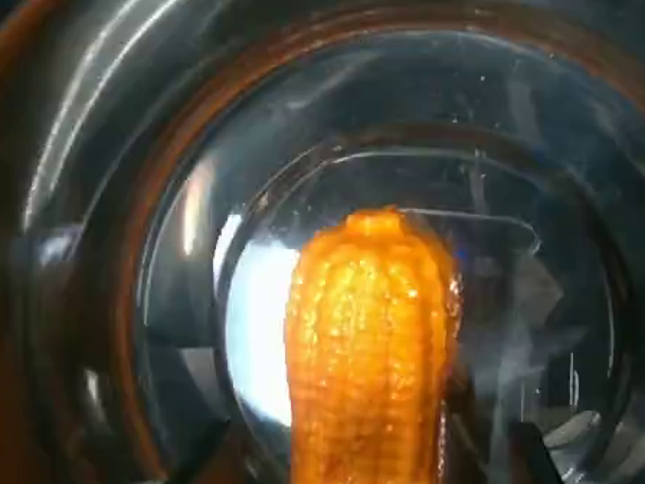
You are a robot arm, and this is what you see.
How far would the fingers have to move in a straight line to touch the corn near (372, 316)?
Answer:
42 millimeters
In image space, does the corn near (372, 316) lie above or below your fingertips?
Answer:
above
